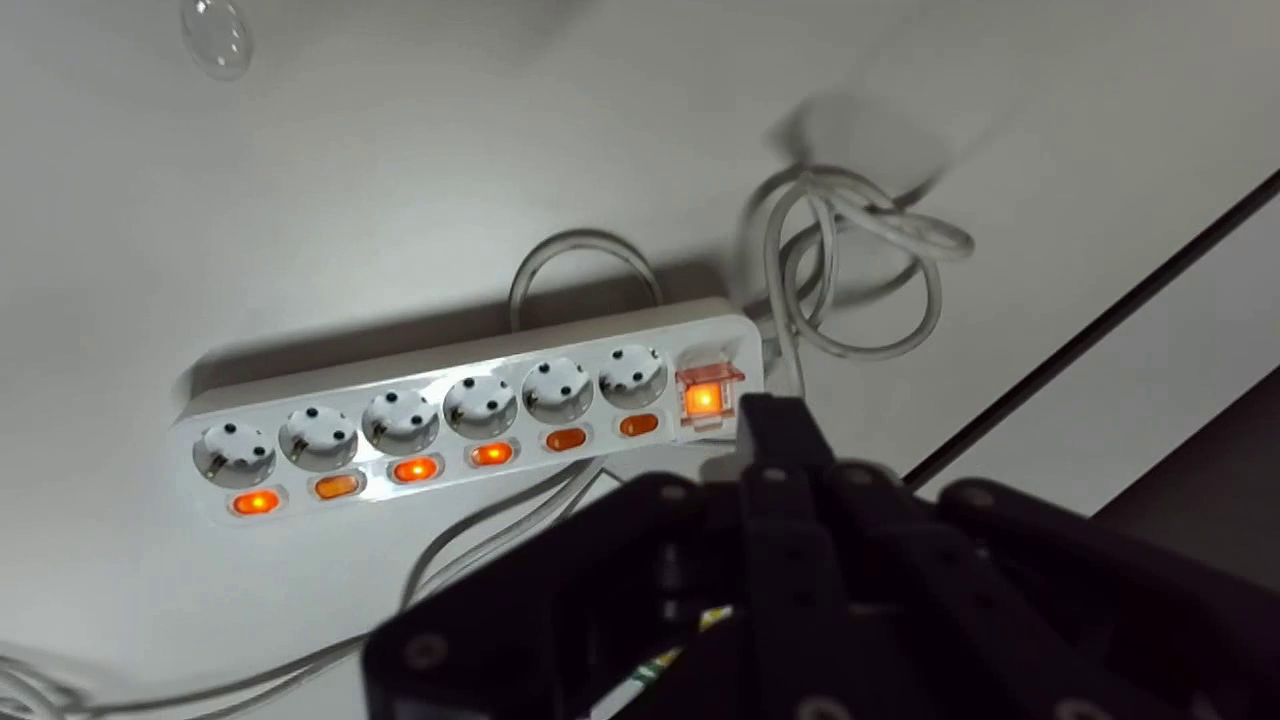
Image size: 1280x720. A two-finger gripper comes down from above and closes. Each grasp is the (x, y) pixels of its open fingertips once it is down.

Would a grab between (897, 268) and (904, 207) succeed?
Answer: Yes

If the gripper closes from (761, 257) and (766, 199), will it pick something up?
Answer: No

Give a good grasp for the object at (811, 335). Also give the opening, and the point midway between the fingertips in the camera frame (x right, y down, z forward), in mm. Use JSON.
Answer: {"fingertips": [[801, 343], [803, 202]], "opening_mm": 90, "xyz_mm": [97, -55, 450]}

